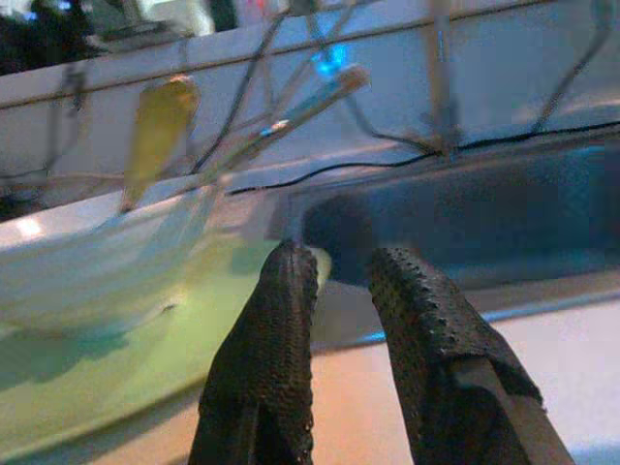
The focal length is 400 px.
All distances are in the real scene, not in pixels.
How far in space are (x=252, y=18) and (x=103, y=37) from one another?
21.0 centimetres

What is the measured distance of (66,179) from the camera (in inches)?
24.15

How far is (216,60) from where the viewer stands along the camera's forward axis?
55.2 centimetres

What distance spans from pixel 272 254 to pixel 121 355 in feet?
0.45

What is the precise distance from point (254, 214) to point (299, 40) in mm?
259

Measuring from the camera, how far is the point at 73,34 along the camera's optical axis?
1.945ft

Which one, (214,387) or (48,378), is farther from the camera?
(48,378)

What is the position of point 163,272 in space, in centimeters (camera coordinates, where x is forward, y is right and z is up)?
(19.8, -7.5, -2.0)

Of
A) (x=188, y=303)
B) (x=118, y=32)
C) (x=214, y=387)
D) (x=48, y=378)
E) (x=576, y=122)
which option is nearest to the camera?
(x=214, y=387)

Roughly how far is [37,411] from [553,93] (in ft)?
2.34

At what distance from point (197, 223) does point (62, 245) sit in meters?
0.06

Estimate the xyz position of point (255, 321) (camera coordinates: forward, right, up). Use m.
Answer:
(0.072, -0.010, -0.016)

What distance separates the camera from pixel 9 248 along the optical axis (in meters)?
0.15

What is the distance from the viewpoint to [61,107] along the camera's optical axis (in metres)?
0.58

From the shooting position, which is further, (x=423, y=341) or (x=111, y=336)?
(x=111, y=336)

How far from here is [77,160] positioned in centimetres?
60.5

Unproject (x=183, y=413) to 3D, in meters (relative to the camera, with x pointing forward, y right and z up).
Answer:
(0.153, -0.051, -0.070)

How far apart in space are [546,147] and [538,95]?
10.8 centimetres

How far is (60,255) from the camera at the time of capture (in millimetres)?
157

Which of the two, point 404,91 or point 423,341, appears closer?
point 423,341

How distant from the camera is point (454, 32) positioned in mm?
556

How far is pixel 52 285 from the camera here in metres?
0.17

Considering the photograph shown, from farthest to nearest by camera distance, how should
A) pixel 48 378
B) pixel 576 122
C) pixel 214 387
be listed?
pixel 576 122 > pixel 48 378 > pixel 214 387
